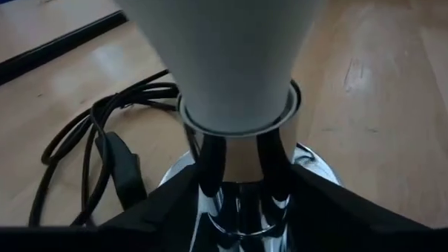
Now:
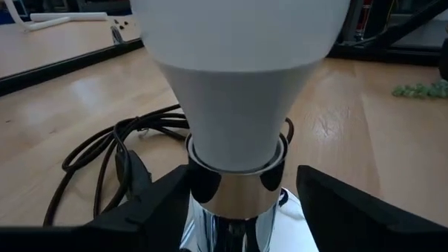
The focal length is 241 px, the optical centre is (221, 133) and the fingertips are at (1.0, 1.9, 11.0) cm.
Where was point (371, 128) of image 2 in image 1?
[435, 68]
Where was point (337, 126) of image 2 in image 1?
[388, 70]
